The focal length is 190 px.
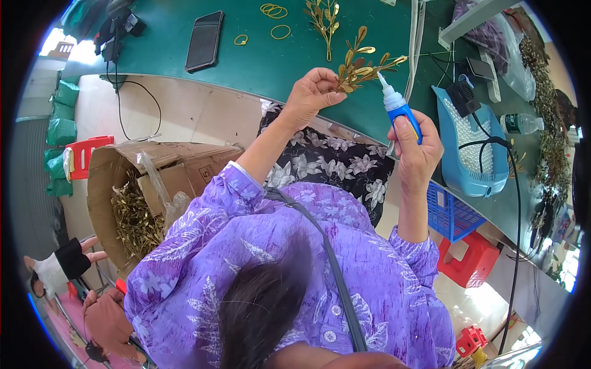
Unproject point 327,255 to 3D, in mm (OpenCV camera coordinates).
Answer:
(34, 89, 228)

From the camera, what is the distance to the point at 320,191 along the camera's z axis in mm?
398

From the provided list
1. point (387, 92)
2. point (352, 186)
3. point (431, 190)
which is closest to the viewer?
point (387, 92)

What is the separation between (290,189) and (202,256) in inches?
10.97

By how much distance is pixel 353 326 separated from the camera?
14.4cm

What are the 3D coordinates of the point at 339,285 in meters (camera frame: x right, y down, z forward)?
(0.043, 0.112, 0.186)

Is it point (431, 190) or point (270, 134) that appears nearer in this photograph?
point (270, 134)

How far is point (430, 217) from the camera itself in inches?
39.02

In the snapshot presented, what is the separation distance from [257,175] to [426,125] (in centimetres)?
26.3

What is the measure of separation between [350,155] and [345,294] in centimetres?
52.9

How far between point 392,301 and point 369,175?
0.422 metres

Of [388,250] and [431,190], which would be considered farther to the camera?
[431,190]

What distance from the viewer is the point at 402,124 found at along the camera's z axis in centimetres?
18.9

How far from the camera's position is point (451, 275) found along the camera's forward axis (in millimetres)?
993

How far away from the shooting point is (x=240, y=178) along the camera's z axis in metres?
0.293

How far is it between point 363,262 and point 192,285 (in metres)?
0.203

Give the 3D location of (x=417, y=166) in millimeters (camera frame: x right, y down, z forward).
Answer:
(135, -22, 187)

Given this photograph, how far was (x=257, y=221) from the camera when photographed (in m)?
0.207

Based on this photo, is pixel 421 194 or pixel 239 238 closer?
pixel 239 238

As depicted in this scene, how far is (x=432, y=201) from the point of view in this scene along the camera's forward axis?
0.926m

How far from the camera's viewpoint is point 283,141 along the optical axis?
303 millimetres

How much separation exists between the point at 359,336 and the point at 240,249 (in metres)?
0.153

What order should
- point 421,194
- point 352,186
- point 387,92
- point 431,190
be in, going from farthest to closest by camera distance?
point 431,190
point 352,186
point 421,194
point 387,92
